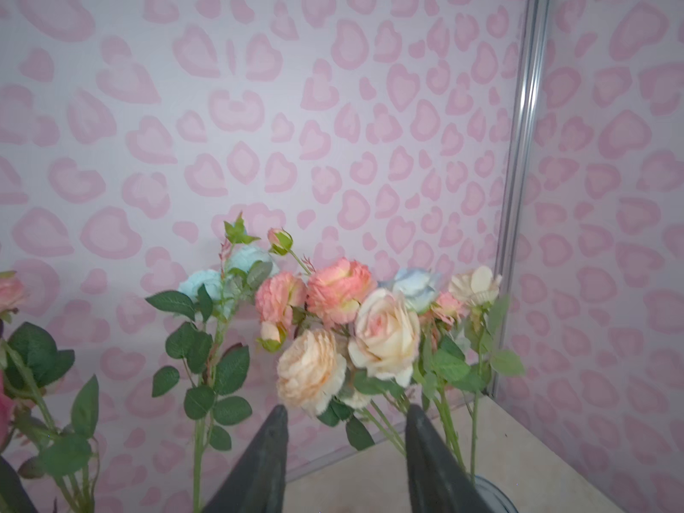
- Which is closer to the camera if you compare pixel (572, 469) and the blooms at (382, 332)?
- The blooms at (382, 332) is closer to the camera.
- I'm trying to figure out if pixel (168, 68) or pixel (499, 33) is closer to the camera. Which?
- Pixel (168, 68) is in front.
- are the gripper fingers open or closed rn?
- The gripper fingers are open, with a gap between them.
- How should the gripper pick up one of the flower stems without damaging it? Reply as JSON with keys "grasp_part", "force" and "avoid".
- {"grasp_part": "bare section of green stem below the leaves", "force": "light", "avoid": "squeezing the petals or snagging neighbouring stems"}
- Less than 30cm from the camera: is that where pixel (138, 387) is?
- no
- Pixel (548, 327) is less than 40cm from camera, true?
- no
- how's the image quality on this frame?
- Soft and a bit hazy, slightly dim
